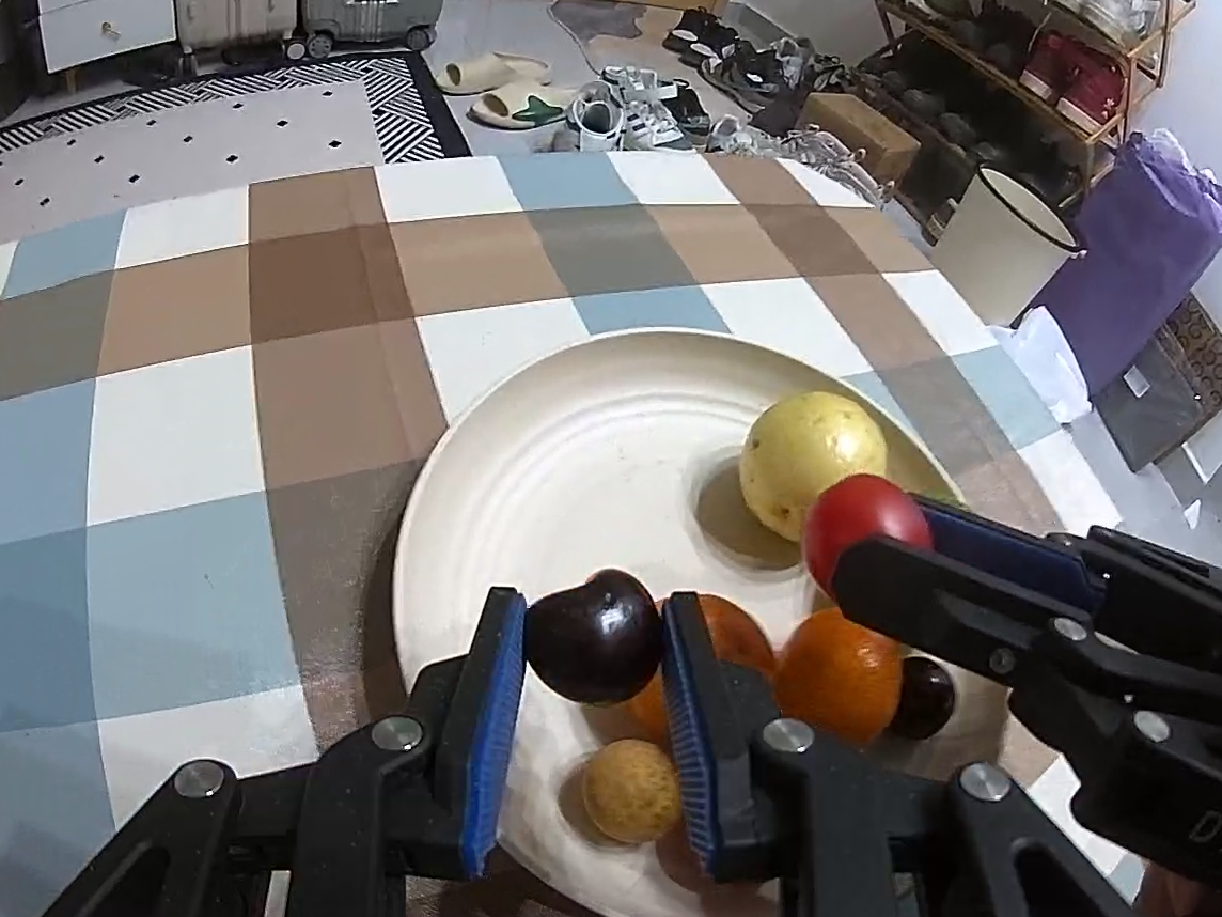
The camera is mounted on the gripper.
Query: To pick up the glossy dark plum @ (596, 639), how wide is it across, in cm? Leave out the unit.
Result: 2.6
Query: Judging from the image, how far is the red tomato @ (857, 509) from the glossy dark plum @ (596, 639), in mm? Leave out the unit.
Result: 63
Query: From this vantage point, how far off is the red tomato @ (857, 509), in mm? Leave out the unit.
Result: 135
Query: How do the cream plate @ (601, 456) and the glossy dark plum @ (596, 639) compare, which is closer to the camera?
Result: glossy dark plum
